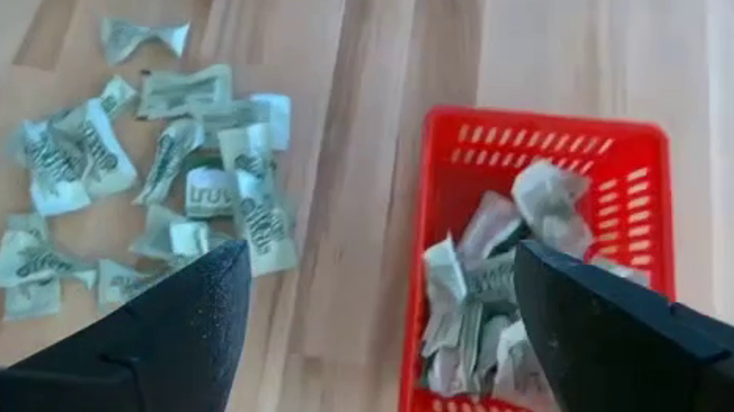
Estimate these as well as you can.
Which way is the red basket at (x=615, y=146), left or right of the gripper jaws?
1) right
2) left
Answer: 1) right
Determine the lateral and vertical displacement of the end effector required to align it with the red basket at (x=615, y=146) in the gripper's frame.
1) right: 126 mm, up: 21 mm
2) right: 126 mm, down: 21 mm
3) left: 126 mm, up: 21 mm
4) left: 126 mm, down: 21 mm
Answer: 2) right: 126 mm, down: 21 mm
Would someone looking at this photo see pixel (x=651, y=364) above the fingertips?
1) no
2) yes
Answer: 1) no
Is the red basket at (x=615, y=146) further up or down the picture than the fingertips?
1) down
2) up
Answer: 2) up
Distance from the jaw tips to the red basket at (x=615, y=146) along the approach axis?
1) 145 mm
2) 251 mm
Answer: 1) 145 mm
